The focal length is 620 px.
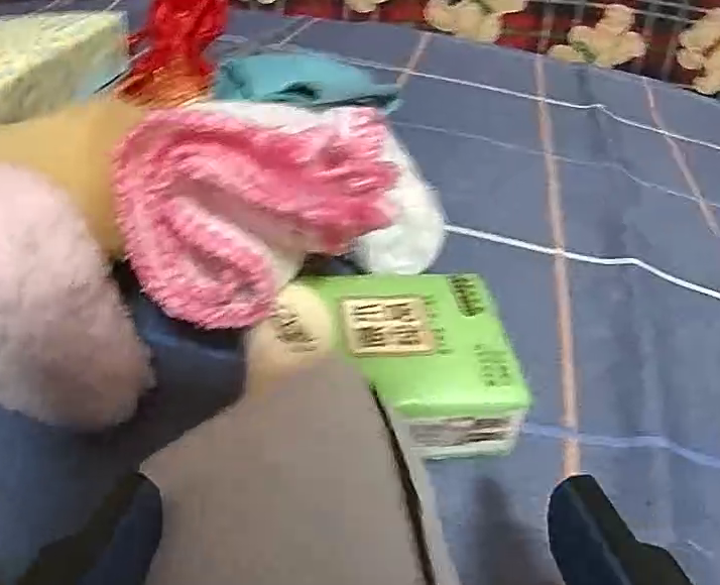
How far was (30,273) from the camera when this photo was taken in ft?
0.36

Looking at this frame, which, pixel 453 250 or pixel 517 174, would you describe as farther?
pixel 517 174

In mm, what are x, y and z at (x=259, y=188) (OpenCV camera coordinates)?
(-21, -22, 129)

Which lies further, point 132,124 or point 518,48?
point 518,48

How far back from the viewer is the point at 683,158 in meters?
0.33

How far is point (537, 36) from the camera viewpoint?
0.46 m

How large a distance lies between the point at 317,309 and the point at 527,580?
0.272 feet

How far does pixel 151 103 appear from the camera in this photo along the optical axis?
0.682ft

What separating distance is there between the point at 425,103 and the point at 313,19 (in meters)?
0.18

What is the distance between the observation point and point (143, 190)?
131 mm

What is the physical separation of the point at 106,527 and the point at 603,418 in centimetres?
13.8

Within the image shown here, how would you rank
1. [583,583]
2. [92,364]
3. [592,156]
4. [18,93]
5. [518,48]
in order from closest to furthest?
[583,583], [92,364], [18,93], [592,156], [518,48]

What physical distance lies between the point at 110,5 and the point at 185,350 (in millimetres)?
422

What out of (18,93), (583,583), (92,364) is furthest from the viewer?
(18,93)

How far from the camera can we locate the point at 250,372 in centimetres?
14.1

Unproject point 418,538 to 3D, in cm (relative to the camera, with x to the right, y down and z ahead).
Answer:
(0.9, 3.8, 9.1)

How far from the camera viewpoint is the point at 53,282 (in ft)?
0.38

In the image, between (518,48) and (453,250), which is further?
(518,48)

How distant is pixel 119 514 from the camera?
0.298ft

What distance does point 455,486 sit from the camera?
14.8 cm

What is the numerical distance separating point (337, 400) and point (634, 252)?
0.576ft

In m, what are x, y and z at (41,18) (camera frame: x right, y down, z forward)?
(-0.159, -0.139, 0.260)

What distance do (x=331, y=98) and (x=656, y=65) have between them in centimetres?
37.5
